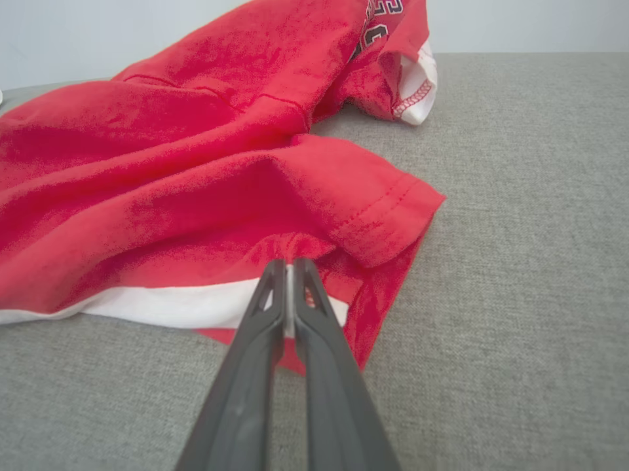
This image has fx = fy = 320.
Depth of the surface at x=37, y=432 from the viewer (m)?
Around 0.103 metres.
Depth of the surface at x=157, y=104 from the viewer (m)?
Around 0.165 metres.
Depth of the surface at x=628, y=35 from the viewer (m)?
Around 0.408 metres.
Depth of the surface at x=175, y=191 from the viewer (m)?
Around 0.130 metres.
